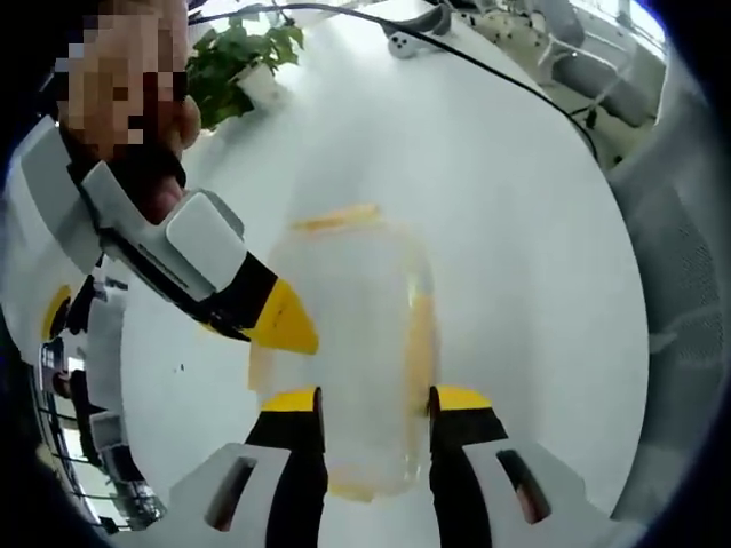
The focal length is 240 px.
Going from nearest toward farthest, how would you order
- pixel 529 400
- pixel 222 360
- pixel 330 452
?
pixel 529 400
pixel 330 452
pixel 222 360

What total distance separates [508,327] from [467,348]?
0.04m

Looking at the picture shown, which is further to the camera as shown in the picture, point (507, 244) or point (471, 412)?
point (507, 244)

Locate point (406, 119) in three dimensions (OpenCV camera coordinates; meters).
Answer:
(0.051, -0.198, 0.263)

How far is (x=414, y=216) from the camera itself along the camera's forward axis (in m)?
0.22

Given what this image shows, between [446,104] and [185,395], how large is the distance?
574 mm

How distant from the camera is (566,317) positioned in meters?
0.14

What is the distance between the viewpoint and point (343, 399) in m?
0.19

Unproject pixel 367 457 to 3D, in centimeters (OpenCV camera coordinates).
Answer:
(0.1, 15.7, 16.6)

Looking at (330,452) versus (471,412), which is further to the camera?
(330,452)

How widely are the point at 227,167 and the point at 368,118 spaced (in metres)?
0.31

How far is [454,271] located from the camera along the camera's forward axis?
18.9cm

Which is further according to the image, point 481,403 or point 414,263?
point 414,263

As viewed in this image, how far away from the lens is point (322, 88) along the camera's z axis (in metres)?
0.38

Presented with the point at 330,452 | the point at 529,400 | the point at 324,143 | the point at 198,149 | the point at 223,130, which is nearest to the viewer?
the point at 529,400

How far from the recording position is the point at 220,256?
6.6 centimetres

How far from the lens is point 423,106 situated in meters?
0.26

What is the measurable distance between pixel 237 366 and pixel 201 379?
9.4cm

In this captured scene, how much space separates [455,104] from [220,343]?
43.6 cm

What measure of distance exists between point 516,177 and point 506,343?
155 mm

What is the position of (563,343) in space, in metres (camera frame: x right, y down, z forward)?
(0.154, 0.054, 0.137)

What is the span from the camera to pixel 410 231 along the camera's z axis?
21.4 cm

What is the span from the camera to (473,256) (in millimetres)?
187
